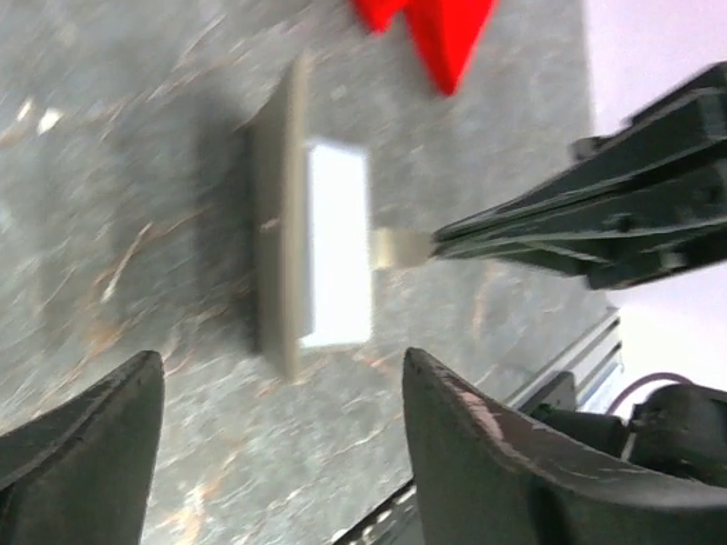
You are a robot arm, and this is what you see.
distance between the point at (266,311) and the holder seen at (280,233): 4 cm
depth reading for the holder seen at (280,233): 24 cm
Euclidean the point at (345,76)–the point at (666,295): 56 cm
d_depth(the point at (13,117), the point at (527,469)): 9 cm
the point at (8,333) depth (from camera): 17 cm
the point at (266,311) z distance from camera: 25 cm
